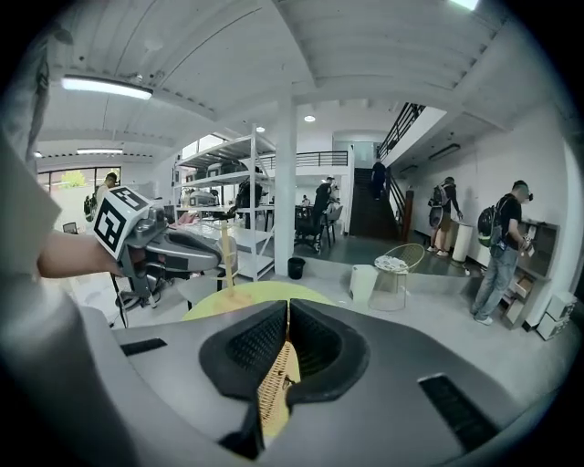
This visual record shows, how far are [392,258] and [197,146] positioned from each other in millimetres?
7713

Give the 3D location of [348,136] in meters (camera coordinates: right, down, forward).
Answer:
(3.116, -5.108, 6.276)

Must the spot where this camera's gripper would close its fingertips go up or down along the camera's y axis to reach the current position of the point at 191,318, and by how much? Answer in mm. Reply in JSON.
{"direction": "down", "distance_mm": 272}

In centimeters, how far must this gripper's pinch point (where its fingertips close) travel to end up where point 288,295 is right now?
53.5

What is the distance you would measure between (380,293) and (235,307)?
1.902m

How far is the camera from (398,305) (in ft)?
4.377

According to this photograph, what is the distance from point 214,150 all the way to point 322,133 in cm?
670.8

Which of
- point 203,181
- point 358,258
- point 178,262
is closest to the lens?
point 178,262

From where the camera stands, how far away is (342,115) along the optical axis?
5268 mm

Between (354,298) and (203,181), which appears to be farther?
(203,181)

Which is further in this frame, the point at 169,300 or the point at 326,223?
the point at 326,223

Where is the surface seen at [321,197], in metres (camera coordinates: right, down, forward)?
(0.494, -0.528, 2.114)

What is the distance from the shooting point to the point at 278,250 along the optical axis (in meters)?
2.016

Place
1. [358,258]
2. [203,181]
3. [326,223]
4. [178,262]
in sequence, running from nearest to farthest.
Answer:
[178,262]
[203,181]
[358,258]
[326,223]

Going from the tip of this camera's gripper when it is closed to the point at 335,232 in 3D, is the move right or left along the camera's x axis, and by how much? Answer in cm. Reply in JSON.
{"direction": "right", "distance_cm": 124.1}

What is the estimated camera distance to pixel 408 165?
3691 mm

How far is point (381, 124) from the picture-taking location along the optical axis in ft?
15.808

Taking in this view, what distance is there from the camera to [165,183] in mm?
3975

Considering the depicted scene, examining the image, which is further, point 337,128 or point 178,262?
point 337,128

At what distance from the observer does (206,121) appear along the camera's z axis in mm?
2150

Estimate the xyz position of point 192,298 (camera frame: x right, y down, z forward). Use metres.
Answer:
(-0.706, 0.493, 0.820)

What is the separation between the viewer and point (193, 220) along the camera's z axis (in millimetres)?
2862

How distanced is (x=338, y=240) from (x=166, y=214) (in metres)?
5.670

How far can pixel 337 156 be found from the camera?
257.51 inches

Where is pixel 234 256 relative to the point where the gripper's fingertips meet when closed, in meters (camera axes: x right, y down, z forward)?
(-0.455, 0.160, 0.969)

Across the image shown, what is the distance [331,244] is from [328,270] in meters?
0.814

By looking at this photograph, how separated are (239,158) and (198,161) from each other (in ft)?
2.507
